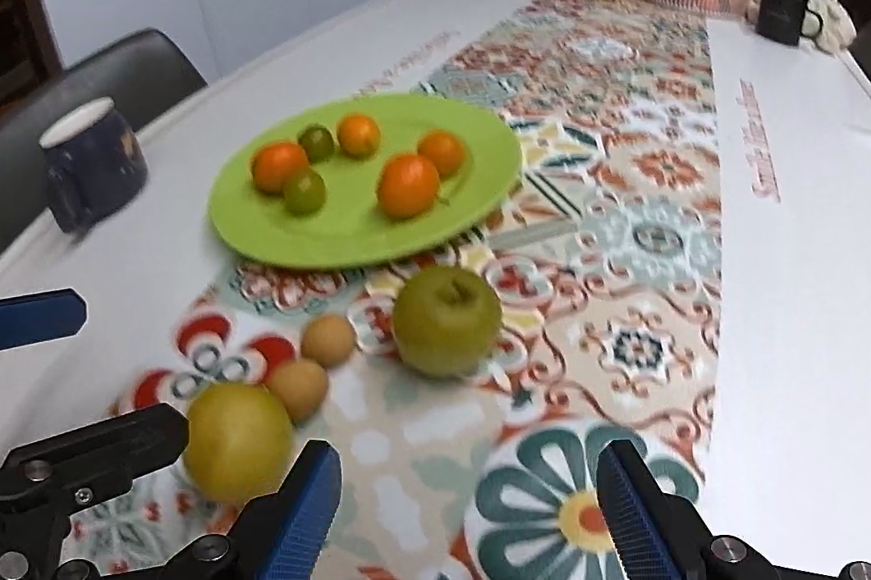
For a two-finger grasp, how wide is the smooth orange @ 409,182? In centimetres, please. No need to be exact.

4 centimetres.

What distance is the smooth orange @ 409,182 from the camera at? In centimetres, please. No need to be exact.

28 centimetres.

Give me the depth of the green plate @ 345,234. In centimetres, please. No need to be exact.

30 centimetres.

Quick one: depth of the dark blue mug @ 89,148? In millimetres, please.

308 millimetres.

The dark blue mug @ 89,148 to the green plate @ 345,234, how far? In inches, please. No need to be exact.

10 inches.

